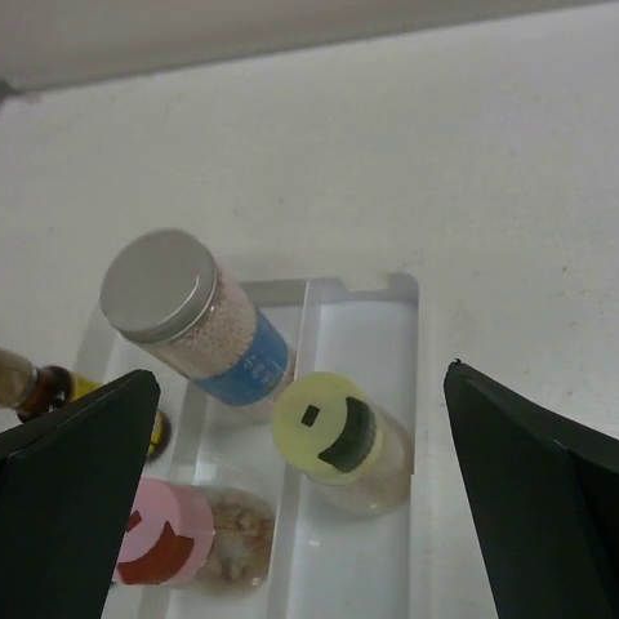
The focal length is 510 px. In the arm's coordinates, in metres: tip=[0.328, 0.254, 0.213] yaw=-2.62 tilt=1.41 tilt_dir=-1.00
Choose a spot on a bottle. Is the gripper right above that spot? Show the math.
Bottle: at (333, 435)
Where the gripper would land: (375, 460)
Error right in the picture ≈ -0.014 m
Error up in the picture ≈ 0.007 m
Picture right, in the arm's axes = (cos(yaw), sin(yaw)) = (cos(-2.62), sin(-2.62)) = (-0.867, -0.498)
Picture up, in the arm's axes = (-sin(yaw), cos(yaw)) = (0.498, -0.867)
Move = error right * picture right + error up * picture up = -0.014 * (-0.867, -0.498) + 0.007 * (0.498, -0.867) = (0.016, 0.001) m
Target = tip + move = (0.328, 0.254) + (0.016, 0.001) = (0.344, 0.255) m
Length of the move = sqrt(0.016^2 + 0.001^2) = 0.016 m
Lined up (within 0.02 m)? 0.016 < 0.02, so yes
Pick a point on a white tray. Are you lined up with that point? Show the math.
White tray: at (338, 566)
Where the gripper would land: (375, 460)
Error right in the picture ≈ -0.046 m
Error up in the picture ≈ -0.037 m
Picture right, in the arm's axes = (cos(yaw), sin(yaw)) = (cos(-2.62), sin(-2.62)) = (-0.867, -0.498)
Picture up, in the arm's axes = (-sin(yaw), cos(yaw)) = (0.498, -0.867)
Move = error right * picture right + error up * picture up = -0.046 * (-0.867, -0.498) + (-0.037) * (0.498, -0.867) = (0.021, 0.055) m
Target = tip + move = (0.328, 0.254) + (0.021, 0.055) = (0.349, 0.309) m
Length of the move = sqrt(0.021^2 + 0.055^2) = 0.059 m
Lined up (within 0.02 m)? 0.059 >= 0.02, so no
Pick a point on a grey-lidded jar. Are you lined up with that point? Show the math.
Grey-lidded jar: at (167, 295)
Where the gripper would land: (375, 460)
Error right in the picture ≈ -0.081 m
Error up in the picture ≈ 0.068 m
Picture right, in the arm's axes = (cos(yaw), sin(yaw)) = (cos(-2.62), sin(-2.62)) = (-0.867, -0.498)
Picture up, in the arm's axes = (-sin(yaw), cos(yaw)) = (0.498, -0.867)
Move = error right * picture right + error up * picture up = -0.081 * (-0.867, -0.498) + 0.068 * (0.498, -0.867) = (0.104, -0.019) m
Target = tip + move = (0.328, 0.254) + (0.104, -0.019) = (0.432, 0.235) m
Length of the move = sqrt(0.104^2 + (-0.019)^2) = 0.106 m
Lined up (within 0.02 m)? 0.106 >= 0.02, so no
